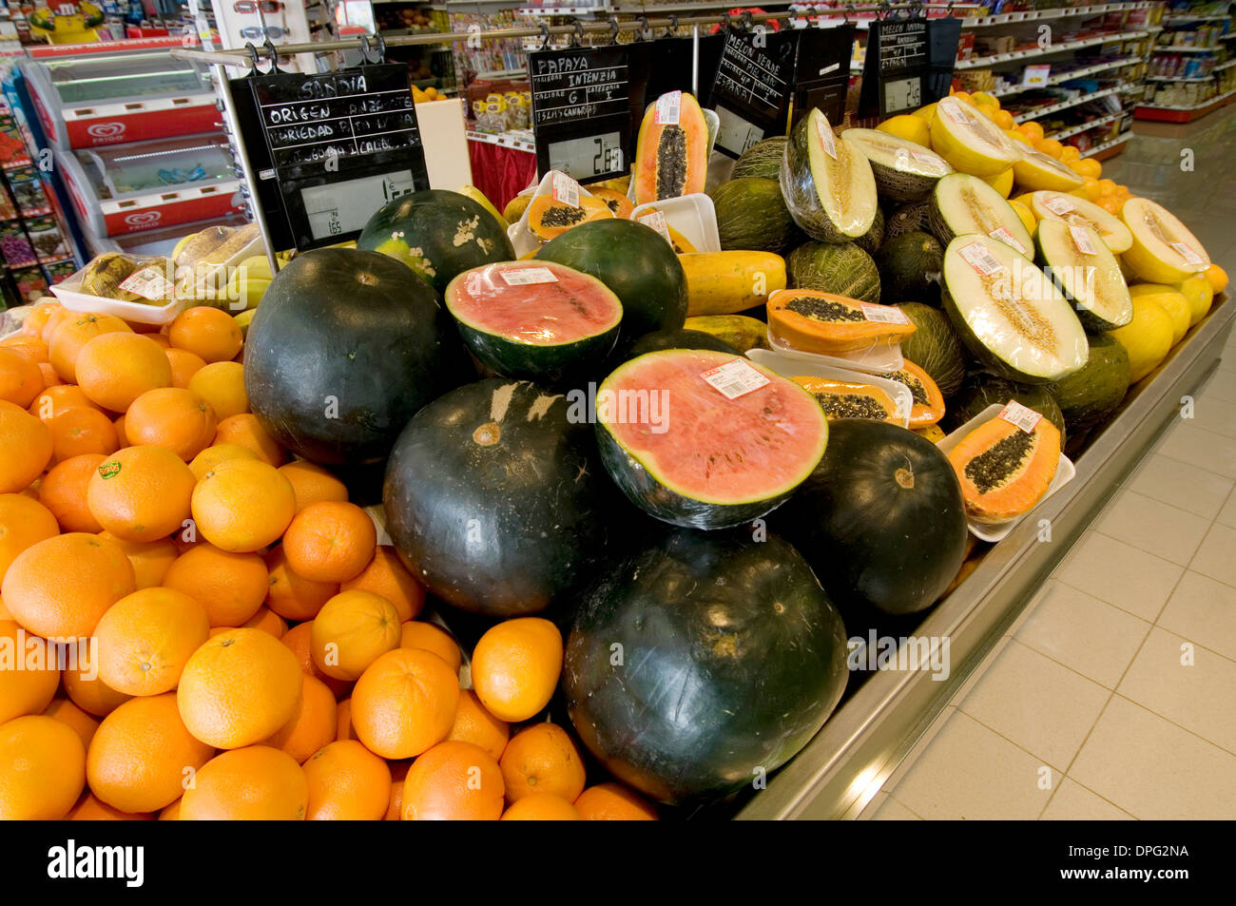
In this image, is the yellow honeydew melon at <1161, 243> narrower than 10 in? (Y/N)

Y

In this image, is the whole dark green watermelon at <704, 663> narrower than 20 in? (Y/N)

Y

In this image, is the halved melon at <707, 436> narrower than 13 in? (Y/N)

Y

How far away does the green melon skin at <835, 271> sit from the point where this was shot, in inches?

47.1

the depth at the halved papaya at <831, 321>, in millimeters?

1037

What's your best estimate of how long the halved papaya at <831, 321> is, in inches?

7.6

